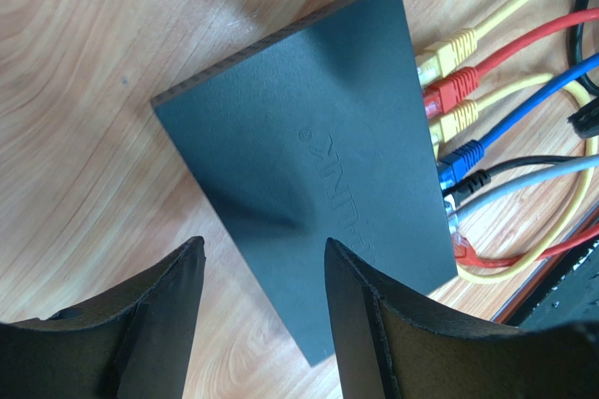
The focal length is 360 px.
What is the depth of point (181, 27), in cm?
13.4
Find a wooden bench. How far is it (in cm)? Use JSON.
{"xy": [30, 150], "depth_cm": 13.4}
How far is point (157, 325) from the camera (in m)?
0.086
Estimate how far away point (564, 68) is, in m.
0.207
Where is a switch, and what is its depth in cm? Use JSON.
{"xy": [306, 166], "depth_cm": 14.6}
